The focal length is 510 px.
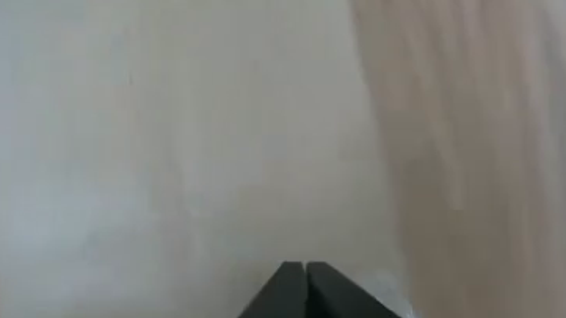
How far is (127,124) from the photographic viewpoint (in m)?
0.115

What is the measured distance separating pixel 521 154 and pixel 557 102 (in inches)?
0.61

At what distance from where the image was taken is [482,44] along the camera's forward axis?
12.3 cm

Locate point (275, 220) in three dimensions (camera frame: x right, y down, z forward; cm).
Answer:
(-0.2, 1.4, 11.3)

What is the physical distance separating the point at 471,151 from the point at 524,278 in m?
0.031

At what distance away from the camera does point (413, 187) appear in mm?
116

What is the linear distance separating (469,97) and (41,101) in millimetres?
98

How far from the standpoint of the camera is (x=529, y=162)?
0.118 metres

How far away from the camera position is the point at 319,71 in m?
0.120

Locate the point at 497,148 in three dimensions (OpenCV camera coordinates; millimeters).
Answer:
(49, -2, 119)

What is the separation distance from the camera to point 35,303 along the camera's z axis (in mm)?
107

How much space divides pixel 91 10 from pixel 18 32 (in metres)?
0.018

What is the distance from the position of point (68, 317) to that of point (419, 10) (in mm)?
106

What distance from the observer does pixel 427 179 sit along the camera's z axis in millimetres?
116

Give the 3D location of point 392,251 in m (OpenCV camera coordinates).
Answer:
(0.024, 0.021, 0.113)

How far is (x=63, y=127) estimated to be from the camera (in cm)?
11.4

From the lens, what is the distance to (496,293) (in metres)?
0.113

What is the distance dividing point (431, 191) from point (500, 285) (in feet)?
0.085
